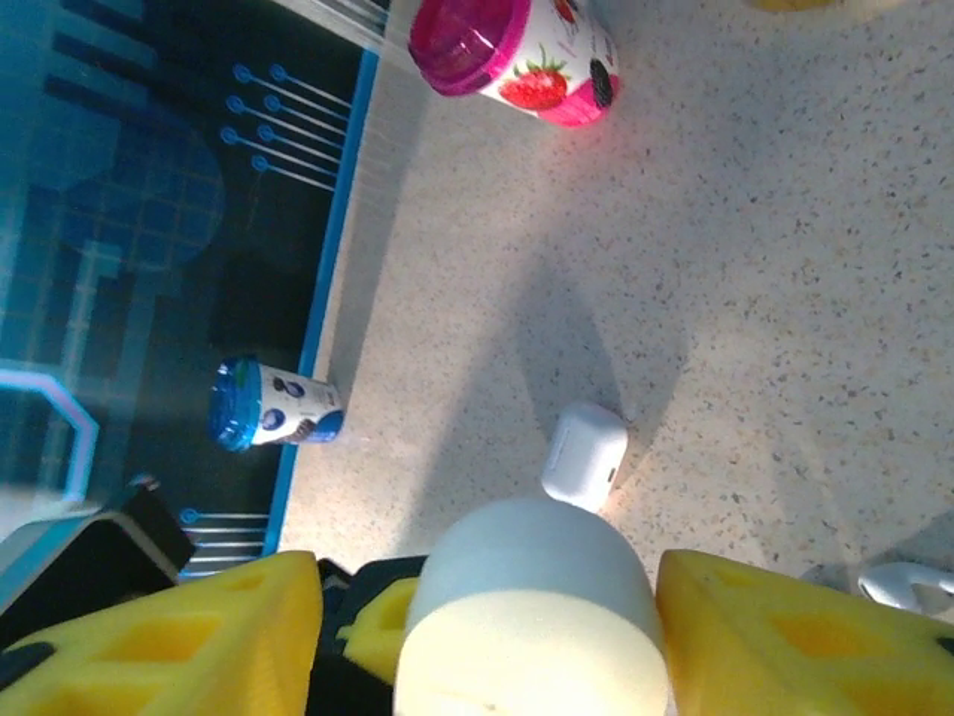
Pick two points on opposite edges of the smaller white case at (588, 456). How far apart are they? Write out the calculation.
True size ≈ 4.0 cm
Endpoints: (552, 443), (619, 467)
Apparent size = √((619 − 552)² + (467 − 443)²) = 71 px
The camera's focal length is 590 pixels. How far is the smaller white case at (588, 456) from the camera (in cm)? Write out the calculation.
Distance = focal length × true size ÷ apparent size = 590 × 4.0 ÷ 71 = 33.2 cm
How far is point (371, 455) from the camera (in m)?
0.54
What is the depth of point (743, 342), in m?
0.28
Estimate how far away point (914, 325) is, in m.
0.22
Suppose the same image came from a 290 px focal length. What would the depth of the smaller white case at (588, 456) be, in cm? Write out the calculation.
Distance = focal length × true size ÷ apparent size = 290 × 4.0 ÷ 71 = 16.3 cm
